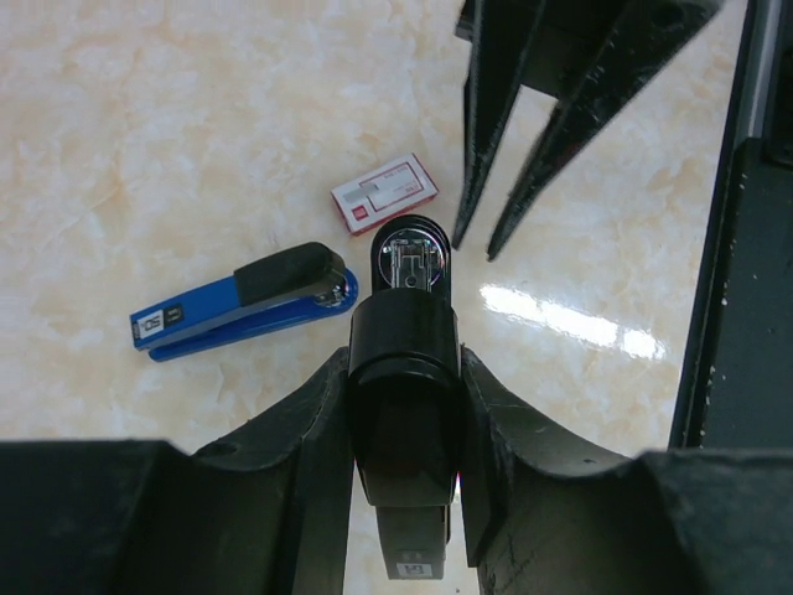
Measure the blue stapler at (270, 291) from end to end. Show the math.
Real span ≈ 14.7 cm
Opposite edges: (131, 329), (349, 271)
Apparent span = √((349 - 131)² + (329 - 271)²) = 226 px
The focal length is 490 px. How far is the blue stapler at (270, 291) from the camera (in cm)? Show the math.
Distance from the camera = focal length × real span / apparent span = 490 × 14.7 / 226 = 31.9 cm
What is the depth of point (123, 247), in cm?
36.4
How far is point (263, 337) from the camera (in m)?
0.347
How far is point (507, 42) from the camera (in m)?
0.153
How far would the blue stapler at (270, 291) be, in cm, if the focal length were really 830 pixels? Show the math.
Distance from the camera = focal length × real span / apparent span = 830 × 14.7 / 226 = 54.0 cm
